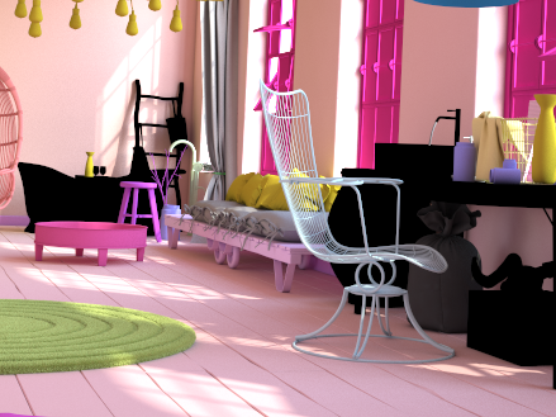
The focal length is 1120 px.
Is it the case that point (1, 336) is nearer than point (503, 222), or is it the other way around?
point (1, 336)

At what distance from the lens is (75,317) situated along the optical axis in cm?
557

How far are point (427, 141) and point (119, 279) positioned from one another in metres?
2.32

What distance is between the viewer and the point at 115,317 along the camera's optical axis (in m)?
5.61

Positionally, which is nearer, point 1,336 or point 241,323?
point 1,336

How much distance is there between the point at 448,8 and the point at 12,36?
280 inches

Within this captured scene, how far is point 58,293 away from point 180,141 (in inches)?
225

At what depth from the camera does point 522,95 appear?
6.53 metres

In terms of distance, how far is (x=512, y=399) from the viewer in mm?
4268

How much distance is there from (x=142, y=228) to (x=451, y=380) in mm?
4692

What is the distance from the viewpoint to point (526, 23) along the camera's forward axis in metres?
6.50

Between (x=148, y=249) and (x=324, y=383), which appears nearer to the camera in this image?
(x=324, y=383)

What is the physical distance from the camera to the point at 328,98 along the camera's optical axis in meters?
9.00

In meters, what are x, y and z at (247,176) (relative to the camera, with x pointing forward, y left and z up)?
(9.76, 0.26, 0.28)

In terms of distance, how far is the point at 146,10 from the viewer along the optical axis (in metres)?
13.2

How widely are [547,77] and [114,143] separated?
304 inches

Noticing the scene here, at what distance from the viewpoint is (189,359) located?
4.84 m

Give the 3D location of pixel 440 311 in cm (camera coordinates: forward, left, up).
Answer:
(591, -85, -54)

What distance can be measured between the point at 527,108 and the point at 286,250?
1850 millimetres

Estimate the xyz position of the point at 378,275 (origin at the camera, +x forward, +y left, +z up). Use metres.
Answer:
(6.75, -0.60, -0.40)

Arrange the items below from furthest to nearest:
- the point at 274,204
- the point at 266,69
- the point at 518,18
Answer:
the point at 266,69 > the point at 274,204 > the point at 518,18

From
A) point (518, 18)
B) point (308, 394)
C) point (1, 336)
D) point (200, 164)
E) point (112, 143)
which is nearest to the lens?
point (308, 394)

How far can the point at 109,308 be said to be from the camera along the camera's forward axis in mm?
5940
